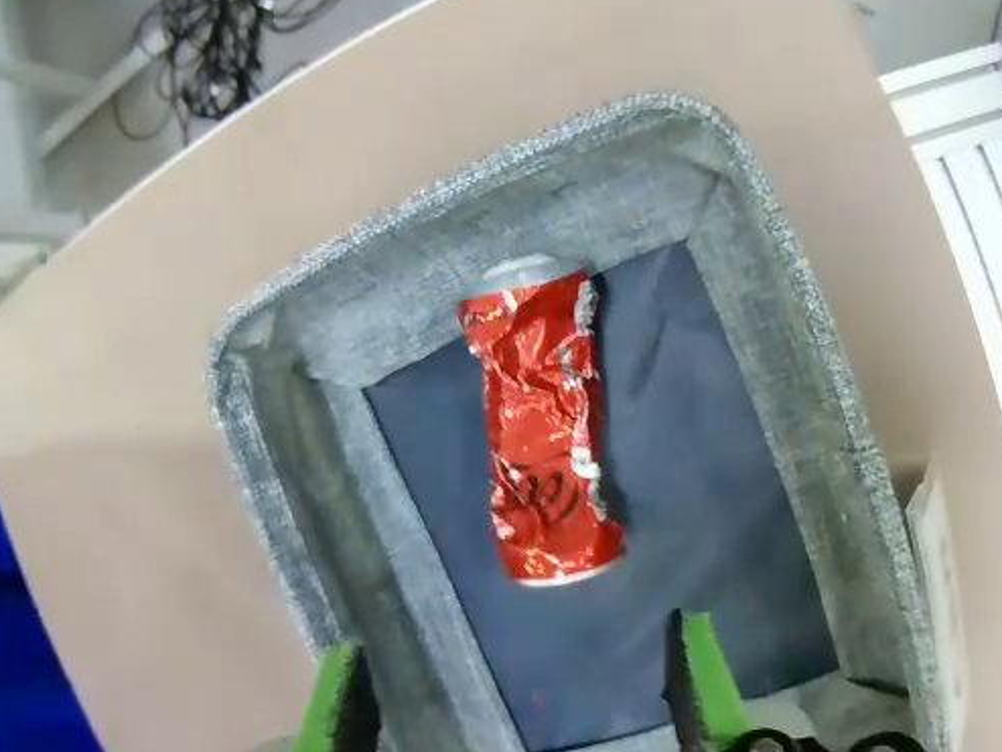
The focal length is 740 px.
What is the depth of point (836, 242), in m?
0.274
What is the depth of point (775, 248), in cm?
22.4
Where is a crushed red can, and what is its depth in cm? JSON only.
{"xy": [528, 325], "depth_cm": 26.8}
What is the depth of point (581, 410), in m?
0.279
